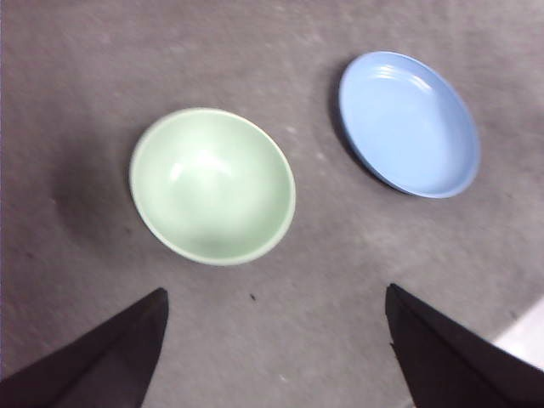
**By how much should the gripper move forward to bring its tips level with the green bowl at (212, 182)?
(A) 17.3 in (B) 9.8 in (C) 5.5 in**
(B)

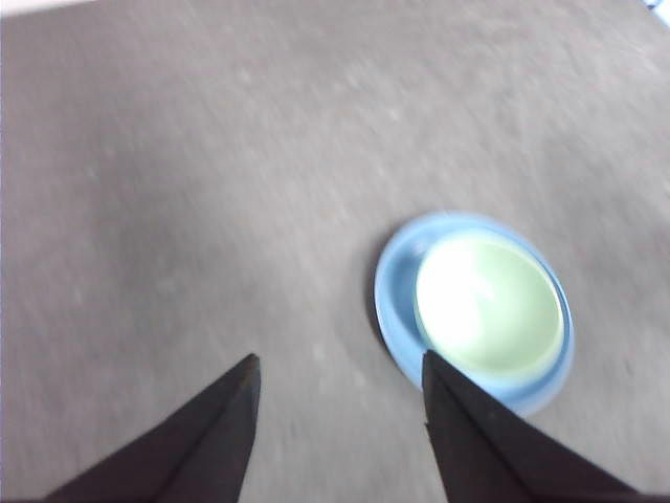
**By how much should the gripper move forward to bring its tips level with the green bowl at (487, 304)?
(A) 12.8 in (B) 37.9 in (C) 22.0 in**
(A)

